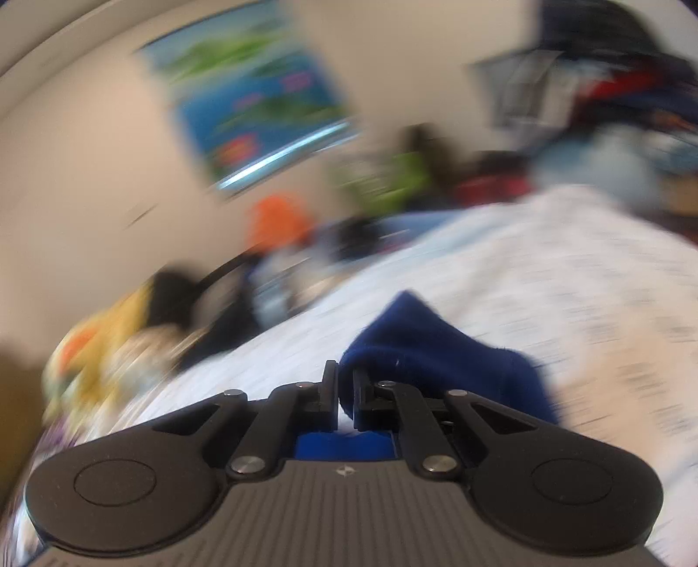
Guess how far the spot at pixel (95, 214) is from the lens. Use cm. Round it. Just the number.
166

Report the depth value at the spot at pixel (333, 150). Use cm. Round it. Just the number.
215

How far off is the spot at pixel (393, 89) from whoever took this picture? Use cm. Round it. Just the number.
235

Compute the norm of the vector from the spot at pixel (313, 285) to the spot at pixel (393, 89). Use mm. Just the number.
2368

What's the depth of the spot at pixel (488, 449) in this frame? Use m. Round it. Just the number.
0.06

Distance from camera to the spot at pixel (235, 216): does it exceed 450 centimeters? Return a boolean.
False

